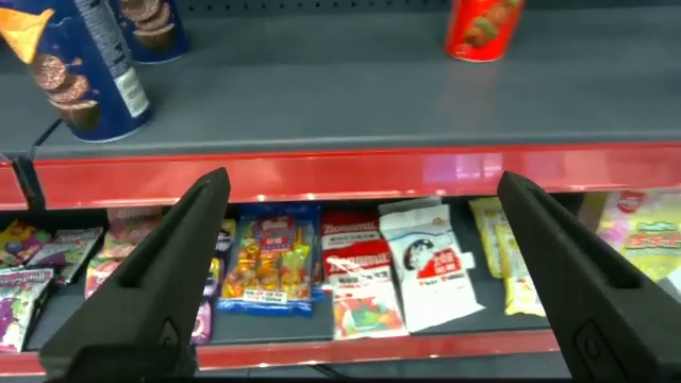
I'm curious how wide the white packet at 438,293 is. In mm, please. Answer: 122 mm
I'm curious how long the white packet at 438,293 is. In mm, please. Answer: 200 mm
